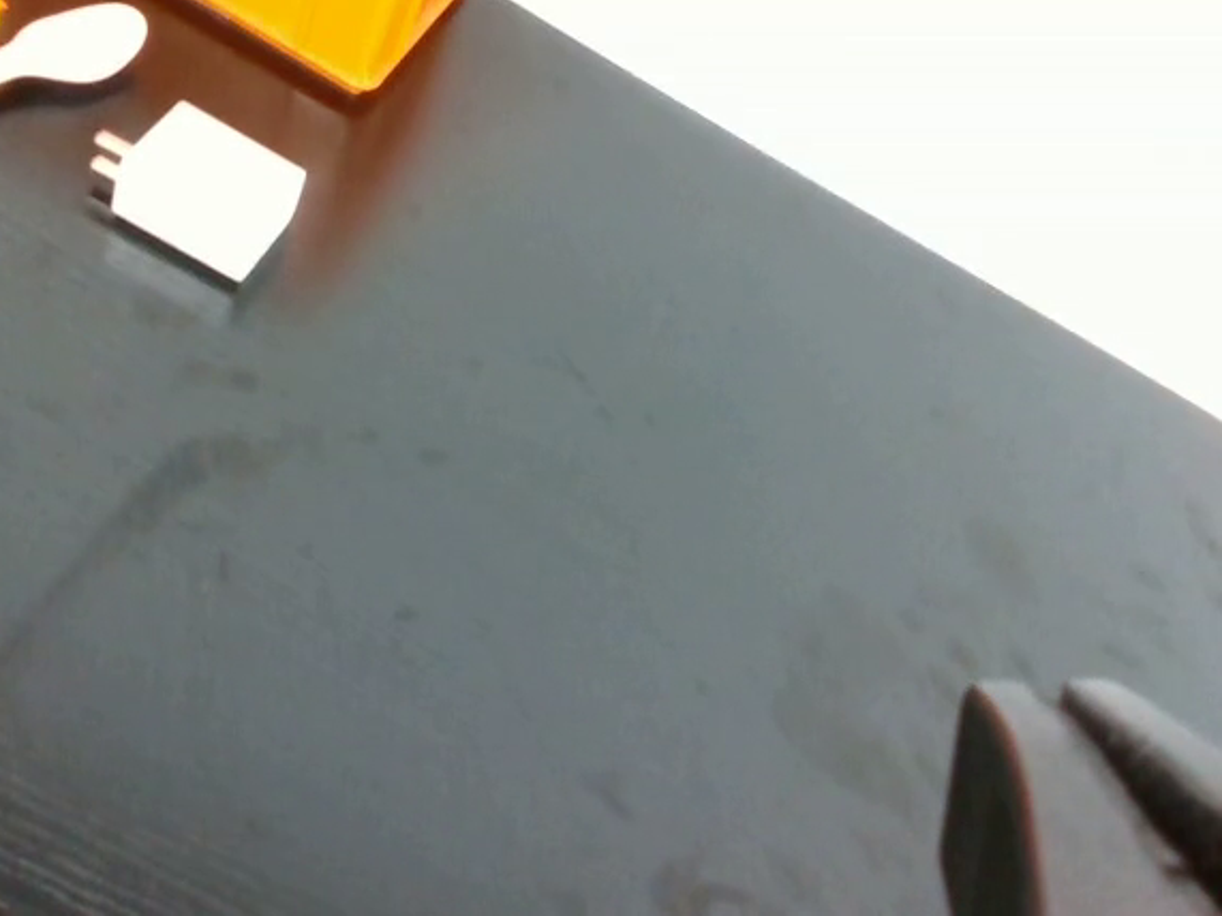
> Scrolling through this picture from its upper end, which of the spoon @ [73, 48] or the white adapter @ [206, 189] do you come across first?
the spoon
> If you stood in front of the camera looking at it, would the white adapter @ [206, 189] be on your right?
yes
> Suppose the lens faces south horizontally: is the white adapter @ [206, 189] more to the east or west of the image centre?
east
